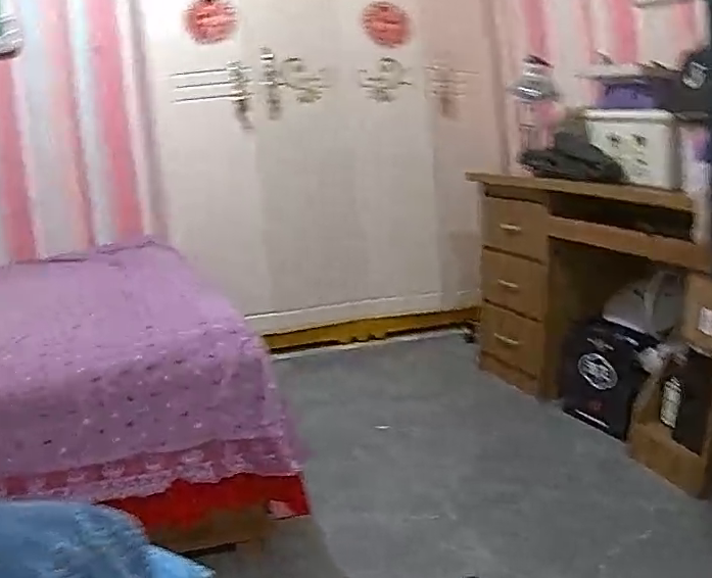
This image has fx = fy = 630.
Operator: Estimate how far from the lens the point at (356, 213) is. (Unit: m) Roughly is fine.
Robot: 2.65 m from the camera.
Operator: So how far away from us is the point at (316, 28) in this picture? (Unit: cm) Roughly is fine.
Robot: That's 247 cm.
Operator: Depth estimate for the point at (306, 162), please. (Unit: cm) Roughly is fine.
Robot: Somewhere near 254 cm.
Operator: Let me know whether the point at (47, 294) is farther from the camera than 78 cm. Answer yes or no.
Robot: Yes
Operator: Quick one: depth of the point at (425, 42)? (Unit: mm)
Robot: About 2668 mm.
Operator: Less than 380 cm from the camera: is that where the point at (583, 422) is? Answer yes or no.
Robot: Yes
